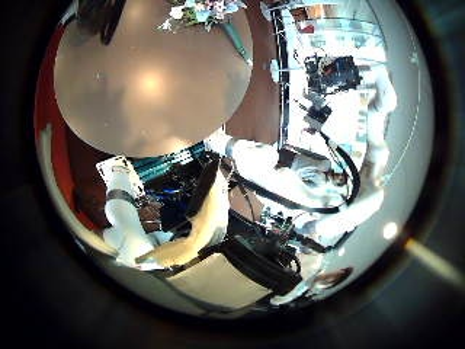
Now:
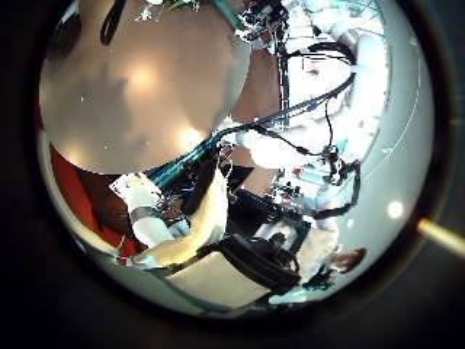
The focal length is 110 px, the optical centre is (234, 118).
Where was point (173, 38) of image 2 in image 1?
[184, 50]
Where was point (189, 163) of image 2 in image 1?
[176, 166]
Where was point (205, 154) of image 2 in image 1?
[193, 162]
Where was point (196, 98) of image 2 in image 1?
[194, 104]
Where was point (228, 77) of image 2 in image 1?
[227, 93]
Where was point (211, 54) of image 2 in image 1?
[214, 70]
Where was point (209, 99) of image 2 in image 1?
[206, 108]
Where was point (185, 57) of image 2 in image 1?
[191, 68]
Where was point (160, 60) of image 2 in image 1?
[170, 66]
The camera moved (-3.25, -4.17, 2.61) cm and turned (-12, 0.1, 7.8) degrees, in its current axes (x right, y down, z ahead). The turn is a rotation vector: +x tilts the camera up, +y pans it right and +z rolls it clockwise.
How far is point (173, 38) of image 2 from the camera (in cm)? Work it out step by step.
Same point in image 1: (184, 50)
Lens distortion: too large to triangulate
Estimated depth ≈ 23.7 cm
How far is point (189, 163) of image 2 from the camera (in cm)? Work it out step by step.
Same point in image 1: (176, 166)
Lens distortion: too large to triangulate
Estimated depth ≈ 41.6 cm
